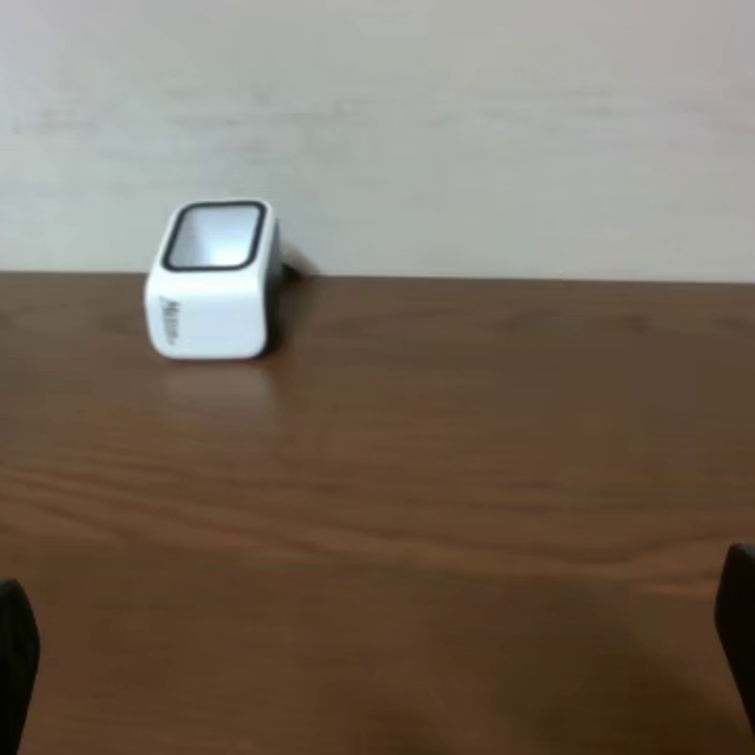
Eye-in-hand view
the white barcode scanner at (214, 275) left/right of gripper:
left
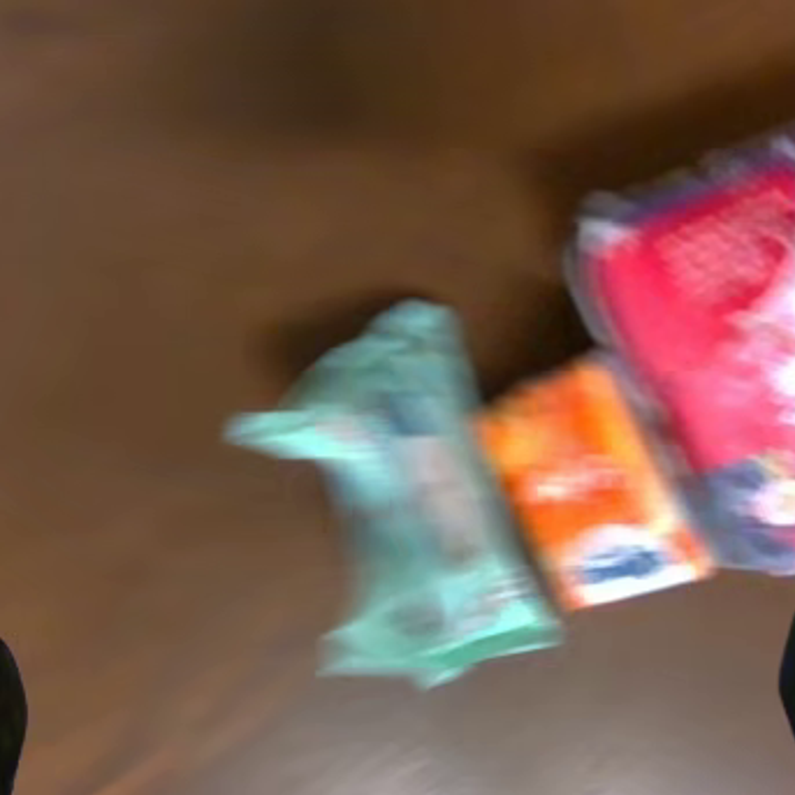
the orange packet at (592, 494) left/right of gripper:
right
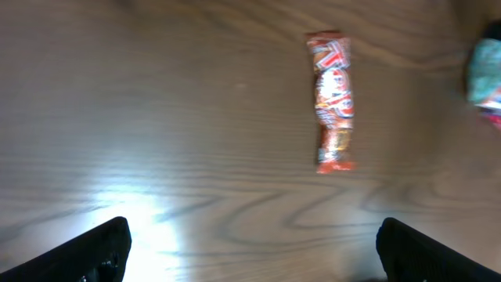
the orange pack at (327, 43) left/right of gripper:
right
